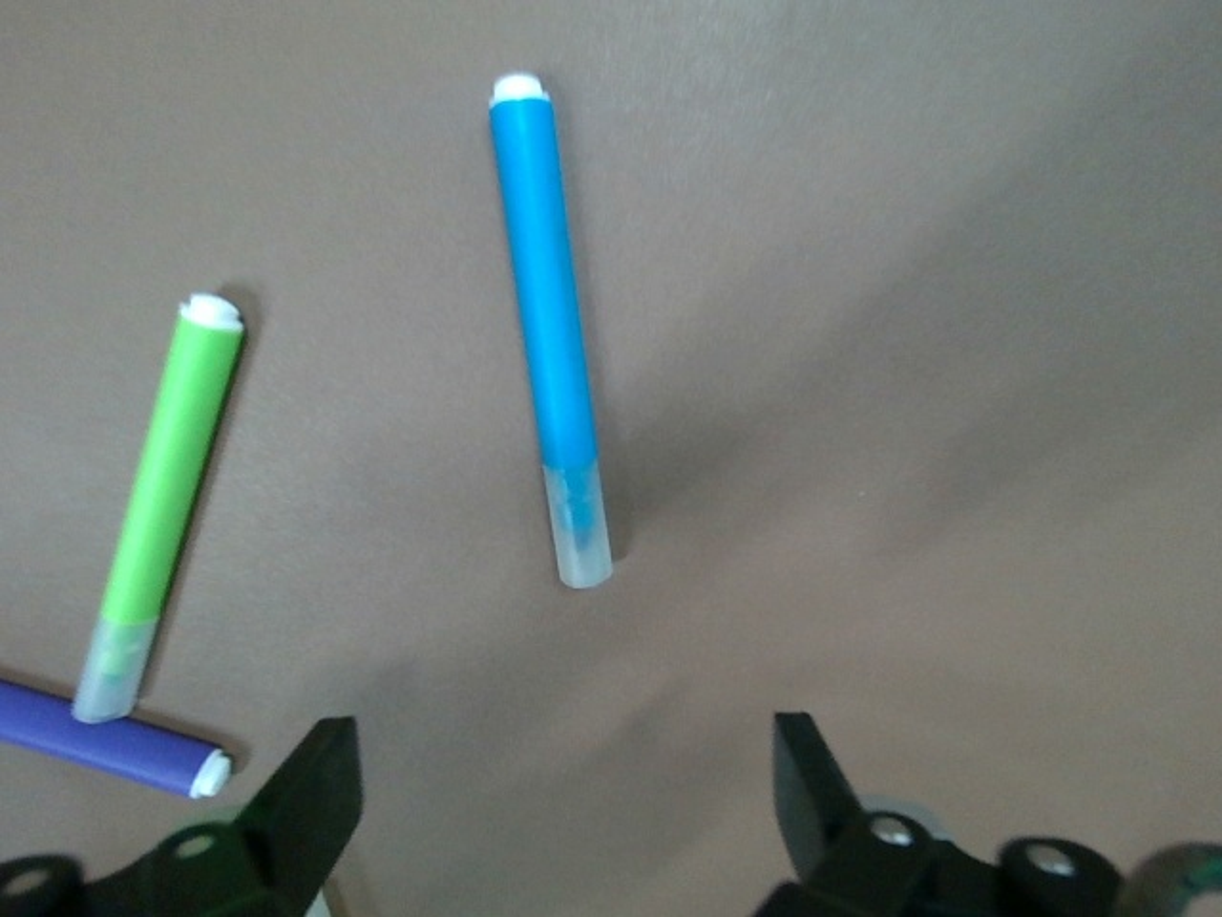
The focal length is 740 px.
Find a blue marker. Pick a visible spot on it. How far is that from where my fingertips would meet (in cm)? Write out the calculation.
Where the fingertips would meet: pixel (566, 730), depth ≈ 16.4 cm
Blue marker: pixel (524, 123), depth ≈ 17.6 cm
Ahead = object depth − fingertip depth = 17.6 − 16.4 = 1.2 cm
Right of the fingertips ≈ -1.1 cm
Down from the fingertips ≈ -14.1 cm
Distance = √(ahead² + right² + down²) = √(1.2² + (-1.1)² + (-14.1)²) = 14.2 cm
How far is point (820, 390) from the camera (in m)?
0.207
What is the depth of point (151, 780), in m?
0.221
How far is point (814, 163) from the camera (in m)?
0.192
